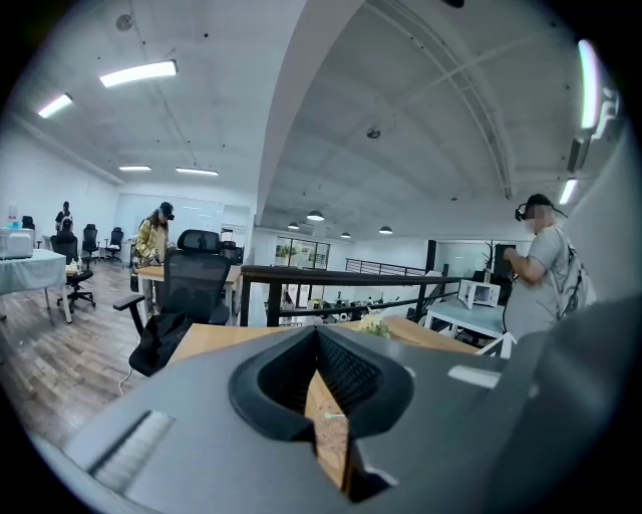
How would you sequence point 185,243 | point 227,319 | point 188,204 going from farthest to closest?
point 188,204 → point 185,243 → point 227,319

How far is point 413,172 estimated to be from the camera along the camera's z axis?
3379 mm

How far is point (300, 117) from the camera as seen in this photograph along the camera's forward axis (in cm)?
229.3

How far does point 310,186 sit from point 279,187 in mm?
1230

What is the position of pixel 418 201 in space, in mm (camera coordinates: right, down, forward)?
(3798, -2036, 4932)

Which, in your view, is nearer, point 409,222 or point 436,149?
point 436,149

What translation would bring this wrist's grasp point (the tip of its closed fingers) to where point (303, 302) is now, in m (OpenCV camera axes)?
(-0.895, 2.794, 8.650)

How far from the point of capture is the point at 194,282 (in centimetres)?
92.3

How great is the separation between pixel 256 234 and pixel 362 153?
208.31 inches

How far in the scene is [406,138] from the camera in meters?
2.334

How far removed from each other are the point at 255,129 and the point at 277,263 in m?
5.127

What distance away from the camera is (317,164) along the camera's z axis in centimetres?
383.6

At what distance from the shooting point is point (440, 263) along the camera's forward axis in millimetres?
5190

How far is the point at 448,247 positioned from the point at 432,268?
1.085 meters

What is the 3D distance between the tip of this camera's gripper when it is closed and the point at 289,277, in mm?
678

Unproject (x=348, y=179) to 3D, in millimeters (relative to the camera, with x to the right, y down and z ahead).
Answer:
(947, -2377, 4395)

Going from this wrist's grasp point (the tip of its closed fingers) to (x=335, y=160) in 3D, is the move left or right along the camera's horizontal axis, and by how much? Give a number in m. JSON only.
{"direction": "right", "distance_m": 0.443}

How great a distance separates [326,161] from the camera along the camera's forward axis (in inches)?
143.41

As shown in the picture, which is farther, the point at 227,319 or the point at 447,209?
the point at 447,209

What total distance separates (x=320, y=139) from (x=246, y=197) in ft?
10.623

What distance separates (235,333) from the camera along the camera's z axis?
52.9cm

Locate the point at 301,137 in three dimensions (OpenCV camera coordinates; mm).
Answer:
(-371, -2603, 2828)

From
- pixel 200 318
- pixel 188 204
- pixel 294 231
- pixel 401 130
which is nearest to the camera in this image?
pixel 200 318

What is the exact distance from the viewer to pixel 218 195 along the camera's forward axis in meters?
4.386

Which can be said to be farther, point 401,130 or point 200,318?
point 401,130

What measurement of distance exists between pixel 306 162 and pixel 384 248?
5067 mm

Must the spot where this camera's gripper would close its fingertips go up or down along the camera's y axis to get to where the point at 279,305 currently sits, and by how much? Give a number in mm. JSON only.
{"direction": "down", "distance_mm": 213}
